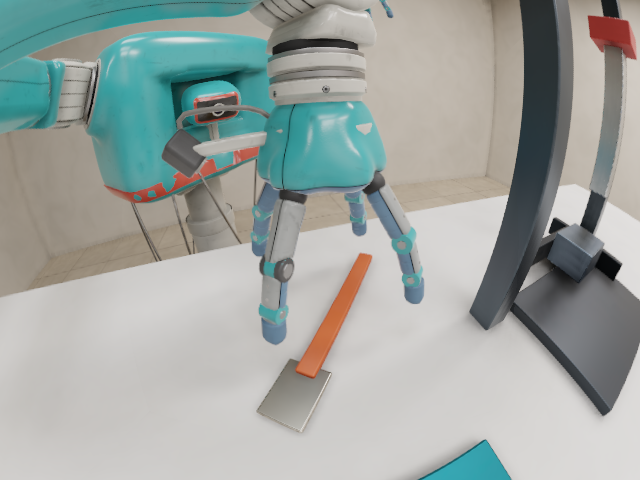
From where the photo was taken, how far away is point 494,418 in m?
0.12

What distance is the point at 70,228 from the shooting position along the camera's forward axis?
6.354 ft

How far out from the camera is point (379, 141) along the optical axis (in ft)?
0.48

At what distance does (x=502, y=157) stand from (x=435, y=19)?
2100 mm

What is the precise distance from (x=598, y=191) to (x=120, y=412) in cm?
52.1

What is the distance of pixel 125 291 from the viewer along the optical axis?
251mm

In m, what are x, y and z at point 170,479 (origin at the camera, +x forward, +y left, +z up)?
(0.089, 0.097, -0.155)

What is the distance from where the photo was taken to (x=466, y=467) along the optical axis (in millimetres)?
86

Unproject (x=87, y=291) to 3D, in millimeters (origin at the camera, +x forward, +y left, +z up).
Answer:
(248, 332, -74)

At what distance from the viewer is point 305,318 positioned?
21.8cm

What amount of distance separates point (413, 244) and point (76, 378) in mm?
326

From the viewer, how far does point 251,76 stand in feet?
1.52

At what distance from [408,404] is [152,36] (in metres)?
0.54

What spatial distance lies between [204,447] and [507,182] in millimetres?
4034

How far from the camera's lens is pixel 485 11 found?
1.90m

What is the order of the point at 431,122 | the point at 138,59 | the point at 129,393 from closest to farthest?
the point at 129,393 < the point at 138,59 < the point at 431,122

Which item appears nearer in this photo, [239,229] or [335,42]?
[335,42]

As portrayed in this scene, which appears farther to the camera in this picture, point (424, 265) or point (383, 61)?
point (383, 61)

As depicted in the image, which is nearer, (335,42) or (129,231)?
(335,42)

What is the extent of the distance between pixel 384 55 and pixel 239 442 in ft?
9.64

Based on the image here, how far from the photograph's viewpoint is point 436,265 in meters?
0.27

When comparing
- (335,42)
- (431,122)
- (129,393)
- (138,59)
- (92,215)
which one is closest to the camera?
(335,42)

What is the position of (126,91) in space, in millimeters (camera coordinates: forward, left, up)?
(242, 278, 213)
